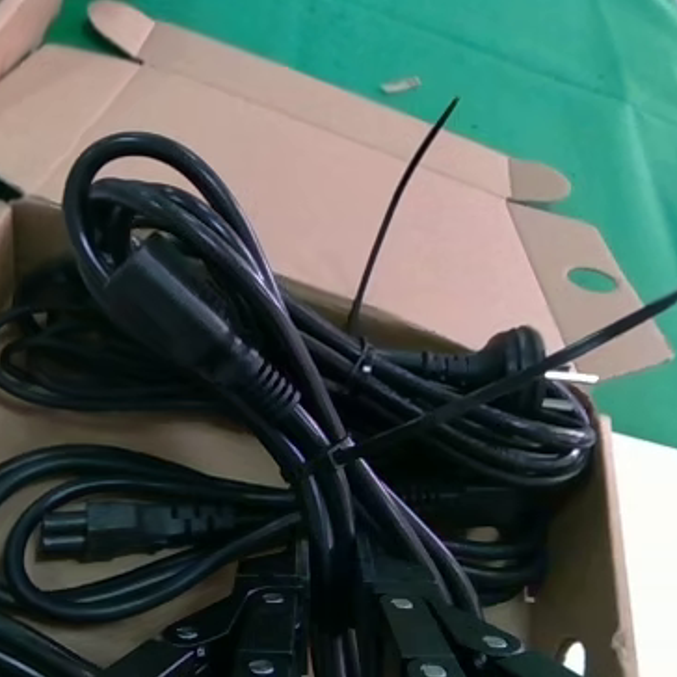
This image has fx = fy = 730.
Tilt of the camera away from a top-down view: 39°
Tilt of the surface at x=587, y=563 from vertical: 4°
